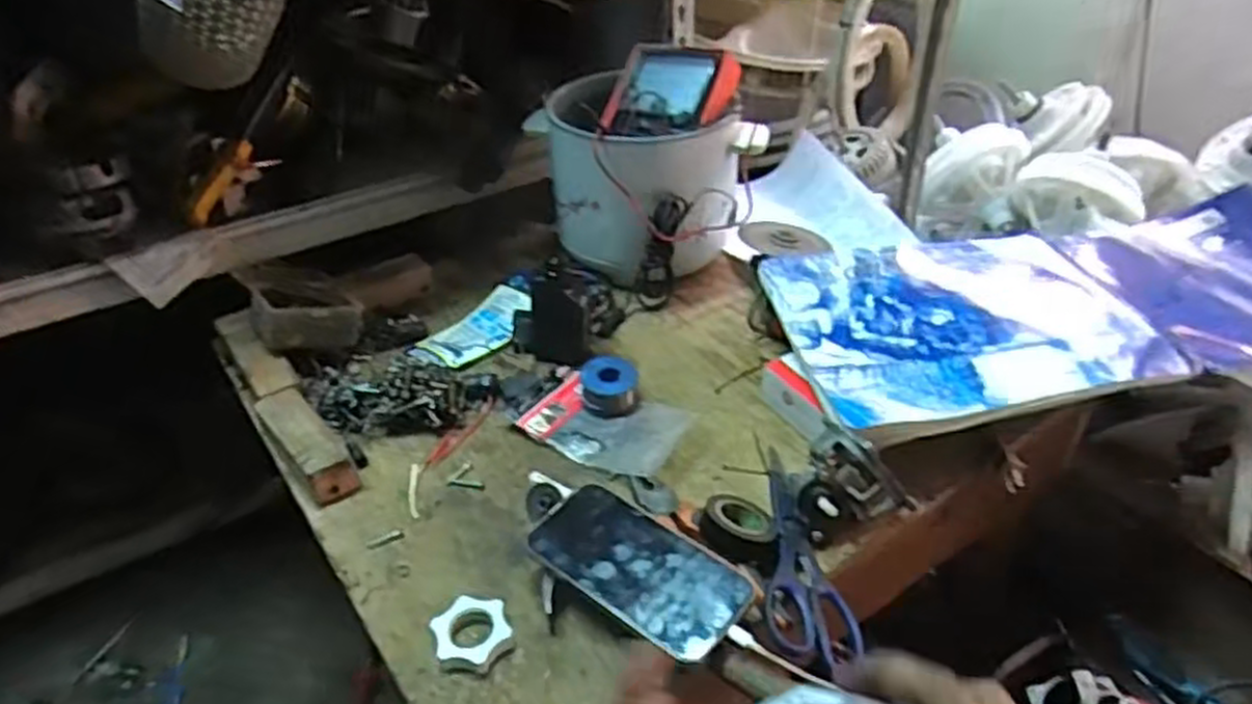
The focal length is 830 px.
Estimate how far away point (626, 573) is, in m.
0.58
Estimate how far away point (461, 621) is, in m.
0.57
